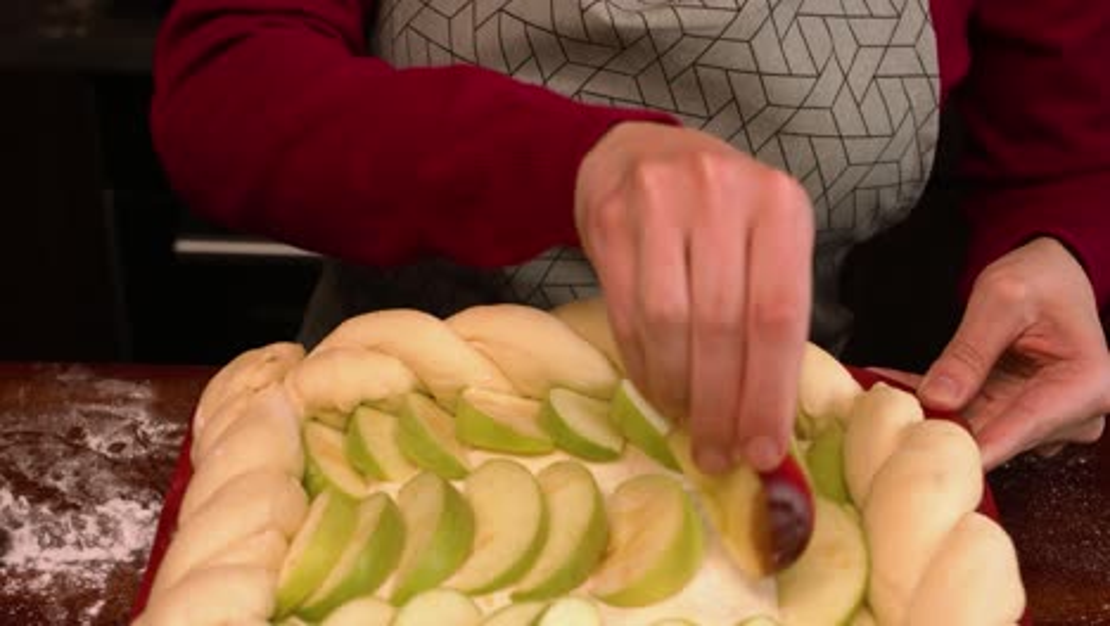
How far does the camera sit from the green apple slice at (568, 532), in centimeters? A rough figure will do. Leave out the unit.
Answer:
87
